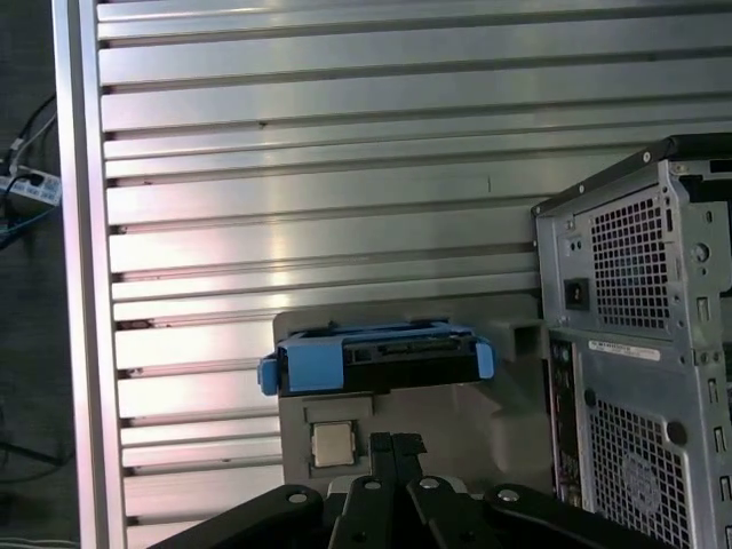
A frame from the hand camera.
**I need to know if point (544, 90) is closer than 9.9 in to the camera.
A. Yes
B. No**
B.

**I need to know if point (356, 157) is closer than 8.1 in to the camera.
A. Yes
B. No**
B.

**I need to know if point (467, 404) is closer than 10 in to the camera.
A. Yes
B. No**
B.

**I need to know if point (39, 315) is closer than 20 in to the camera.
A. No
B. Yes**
A.

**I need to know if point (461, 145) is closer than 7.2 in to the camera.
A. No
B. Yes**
A.

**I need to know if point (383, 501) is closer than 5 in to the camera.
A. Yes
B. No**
A.

